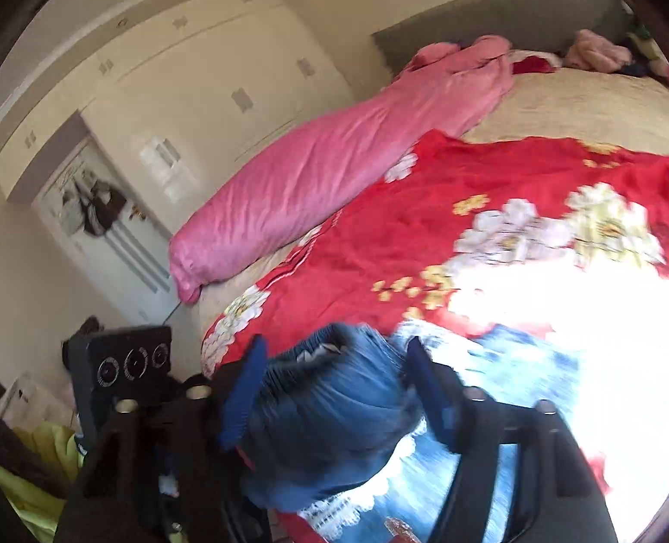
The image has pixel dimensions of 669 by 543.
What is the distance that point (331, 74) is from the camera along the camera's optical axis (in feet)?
7.357

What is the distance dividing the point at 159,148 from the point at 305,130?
1784mm

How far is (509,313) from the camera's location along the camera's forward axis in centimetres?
20.3

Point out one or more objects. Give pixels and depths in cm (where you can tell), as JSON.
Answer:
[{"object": "pink pillow", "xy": [330, 172], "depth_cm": 55.3}, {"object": "elastic waistband", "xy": [333, 343]}]

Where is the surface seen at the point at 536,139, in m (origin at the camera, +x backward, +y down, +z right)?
(-0.326, -0.237, 0.361)

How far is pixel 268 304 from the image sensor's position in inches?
17.55

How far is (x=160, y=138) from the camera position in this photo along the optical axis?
5.132ft

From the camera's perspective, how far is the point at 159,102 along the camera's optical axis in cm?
144.2

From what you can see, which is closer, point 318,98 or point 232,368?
point 232,368

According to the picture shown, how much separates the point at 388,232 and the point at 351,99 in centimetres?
279.9

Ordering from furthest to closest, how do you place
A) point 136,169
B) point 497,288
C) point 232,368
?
point 136,169
point 497,288
point 232,368

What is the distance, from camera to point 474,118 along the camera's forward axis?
1.960ft

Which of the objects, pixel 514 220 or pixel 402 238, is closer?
pixel 514 220

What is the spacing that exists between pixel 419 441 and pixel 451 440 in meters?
0.129

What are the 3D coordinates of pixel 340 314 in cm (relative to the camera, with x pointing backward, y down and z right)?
(-34.0, 5.6, 0.8)

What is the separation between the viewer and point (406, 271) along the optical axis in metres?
0.327

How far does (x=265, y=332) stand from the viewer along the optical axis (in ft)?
1.302

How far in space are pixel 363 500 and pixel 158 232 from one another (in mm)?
2702
